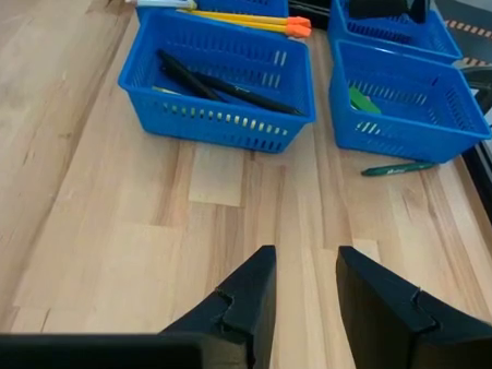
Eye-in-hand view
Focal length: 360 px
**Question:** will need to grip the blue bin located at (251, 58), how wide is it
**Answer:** 0.151 meters

